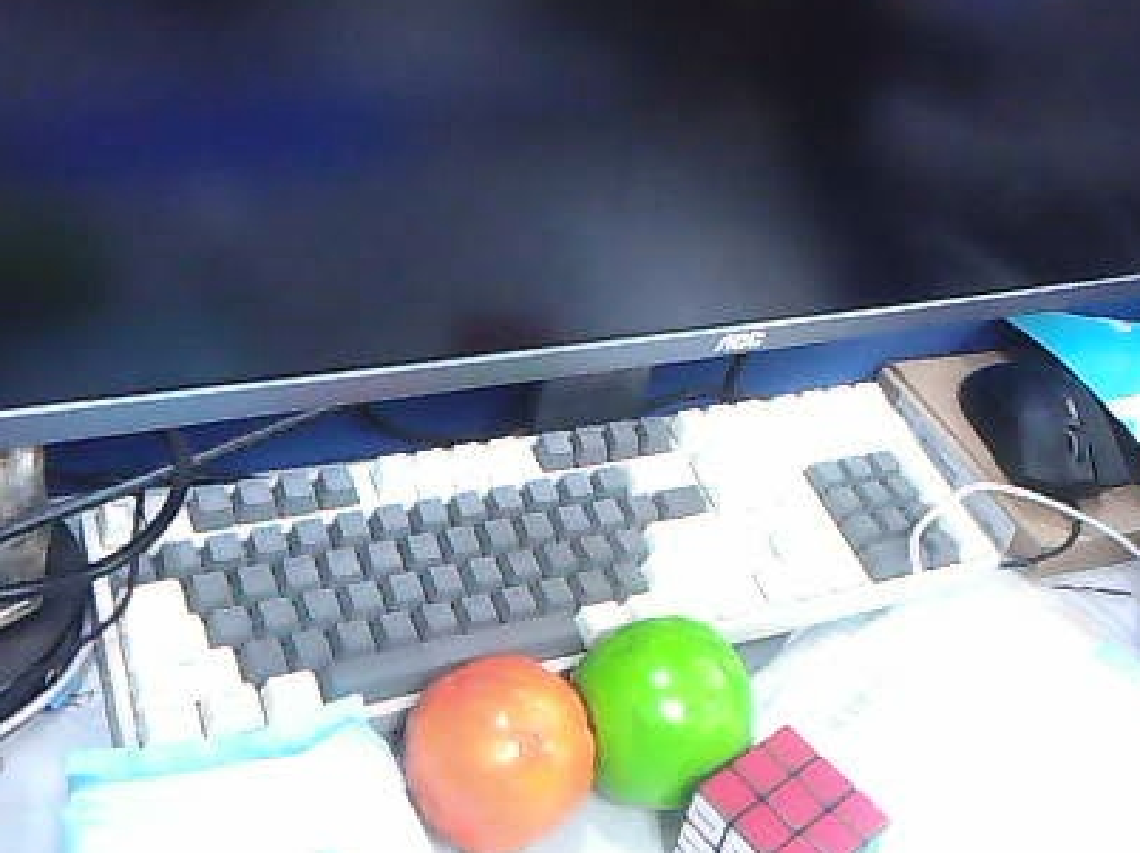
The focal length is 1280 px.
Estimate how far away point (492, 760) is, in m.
0.49
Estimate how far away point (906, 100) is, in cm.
50.5
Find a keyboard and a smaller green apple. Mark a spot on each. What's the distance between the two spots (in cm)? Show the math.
Keyboard: pixel (299, 585), depth: about 56.0 cm
Smaller green apple: pixel (665, 690), depth: about 51.9 cm
Gap in the image plane: about 16.1 cm
Depth gap = 56.0 - 51.9 = 4.1 cm
Straight-line distance = sqrt(gap in the image plane^2 + depth gap^2) = sqrt(16.1^2 + 4.1^2) = 16.6 cm
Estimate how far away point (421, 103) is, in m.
0.41
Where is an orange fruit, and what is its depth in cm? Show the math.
Pixel: (494, 732)
Edge pixels: (412, 797), (582, 712)
Size in pixels = sqrt((582 - 412)^2 + (797 - 712)^2) = 190 px
True size: about 7.2 cm
Distance = focal length * true size / size in pixels = 1280 * 7.2 / 190 = 48.5 cm
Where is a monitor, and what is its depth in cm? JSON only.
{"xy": [395, 43], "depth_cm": 39.1}
